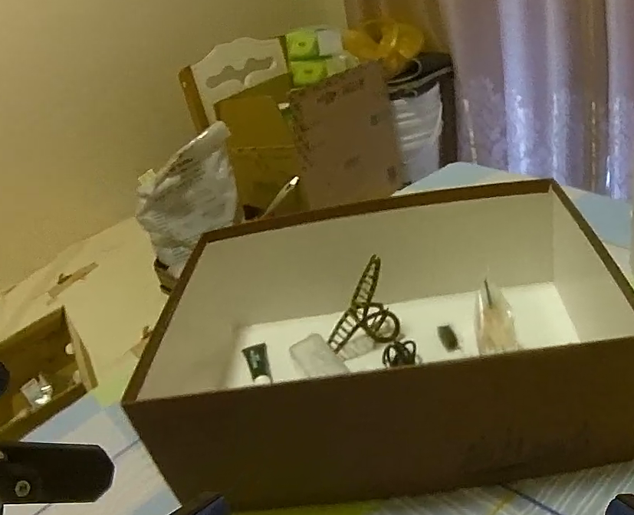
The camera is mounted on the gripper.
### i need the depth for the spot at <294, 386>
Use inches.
13.0 in

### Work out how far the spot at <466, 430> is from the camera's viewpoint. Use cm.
33.5 cm

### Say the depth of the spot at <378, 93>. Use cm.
157.3 cm

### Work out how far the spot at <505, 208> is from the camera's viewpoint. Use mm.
522 mm

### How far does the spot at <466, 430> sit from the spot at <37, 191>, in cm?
168.7 cm

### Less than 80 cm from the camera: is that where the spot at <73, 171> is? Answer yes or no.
no

